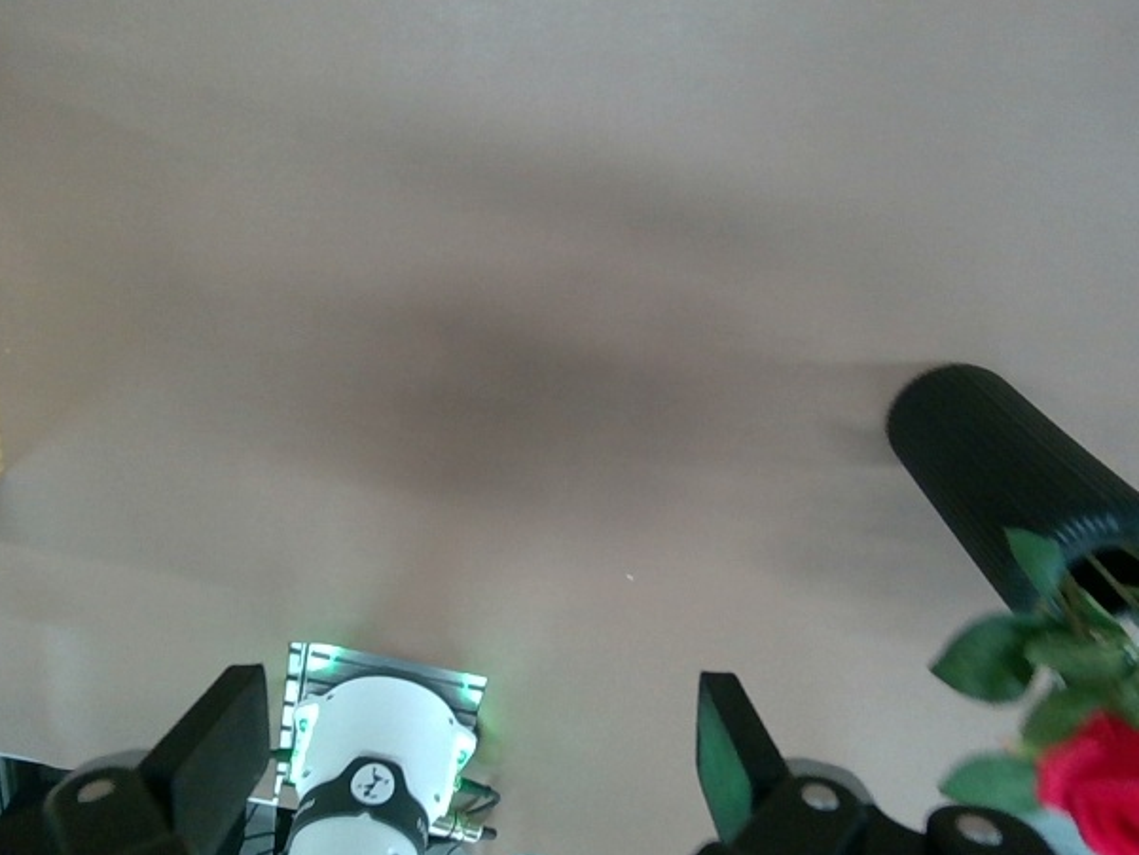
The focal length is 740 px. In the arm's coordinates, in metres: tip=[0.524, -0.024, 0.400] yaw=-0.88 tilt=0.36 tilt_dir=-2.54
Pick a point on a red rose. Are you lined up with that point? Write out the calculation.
Red rose: pixel (1086, 774)
Where the gripper would land: (533, 247)
Offset right in the image ≈ 0.240 m
Offset up in the image ≈ -0.149 m
Image right, in the arm's axes = (cos(yaw), sin(yaw)) = (cos(-0.88), sin(-0.88)) = (0.637, -0.771)
Image up, in the arm's axes = (-sin(yaw), cos(yaw)) = (0.771, 0.637)
Move = offset right × image right + offset up × image up = 0.240 × (0.637, -0.771) + (-0.149) × (0.771, 0.637) = (0.038, -0.280) m
Goal = tip + move = (0.524, -0.024) + (0.038, -0.280) = (0.562, -0.304) m
Distance to move = √(0.038² + (-0.280)²) = 0.283 m
Lined up (within 0.02 m)? 0.283 ≥ 0.02, so no
